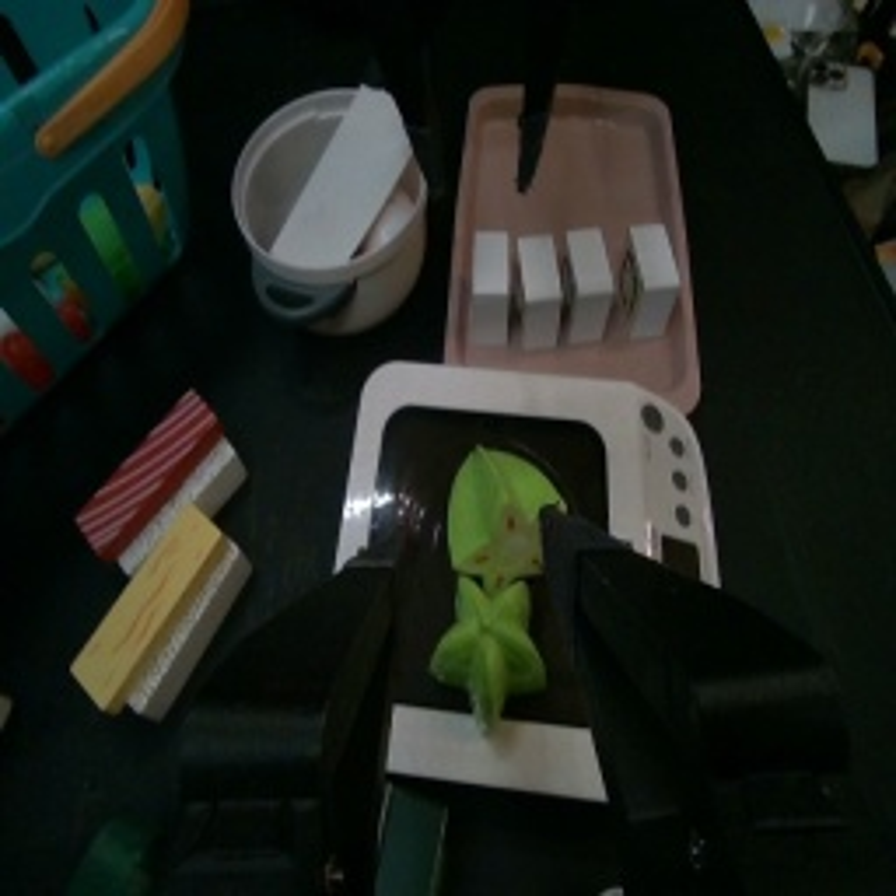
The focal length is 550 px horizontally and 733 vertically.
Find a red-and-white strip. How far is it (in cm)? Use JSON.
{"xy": [134, 491], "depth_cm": 28.6}
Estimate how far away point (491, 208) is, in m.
0.394
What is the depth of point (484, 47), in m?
0.466
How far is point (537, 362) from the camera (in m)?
0.346
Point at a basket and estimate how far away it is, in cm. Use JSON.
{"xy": [92, 162], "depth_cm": 28.5}
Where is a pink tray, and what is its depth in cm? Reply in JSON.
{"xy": [607, 159], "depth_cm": 41.2}
